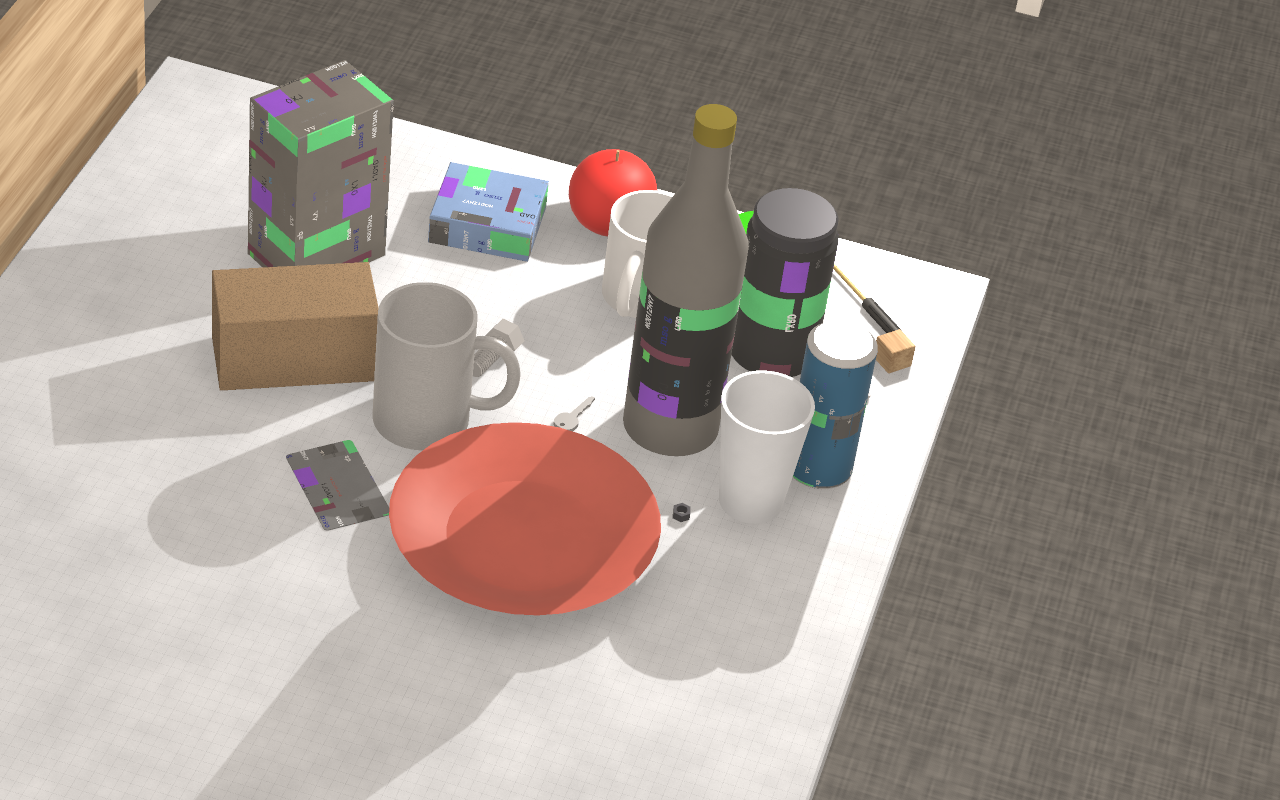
### What's the camera depth reading for the key located at 572,417?
Roughly 230 cm.

### Of the spot at 323,167 and the spot at 1123,451, which is a longer way from the camera?
The spot at 1123,451.

### How far away from the viewer does the box located at 319,170 sit?
Roughly 231 cm.

### Camera distance of the spot at 1172,35?
Roughly 388 cm.

